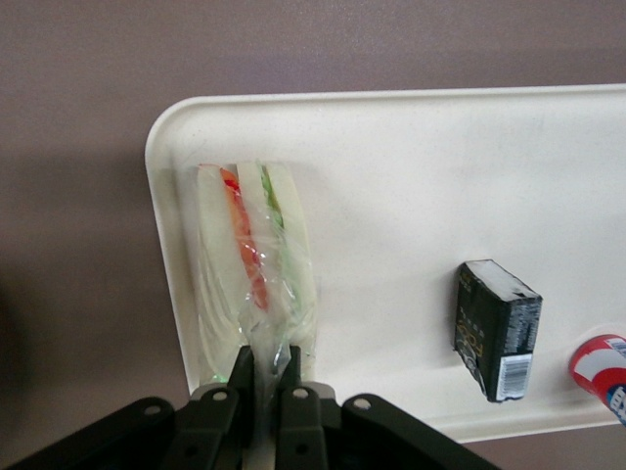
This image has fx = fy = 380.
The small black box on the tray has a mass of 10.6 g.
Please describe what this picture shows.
The picture shows a black gripper at a transparent wrapper containing pale, red and green food, on a white tray that also holds a small black box and a partly visible red and white item.
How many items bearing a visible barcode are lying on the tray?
There is one item with a visible barcode on the tray.
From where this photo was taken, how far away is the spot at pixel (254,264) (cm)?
The spot at pixel (254,264) appears at a camera distance of 16.6 cm.
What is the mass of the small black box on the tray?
The mass of the small black box is 10.6 g.
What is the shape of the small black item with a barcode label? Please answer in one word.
Rectangular
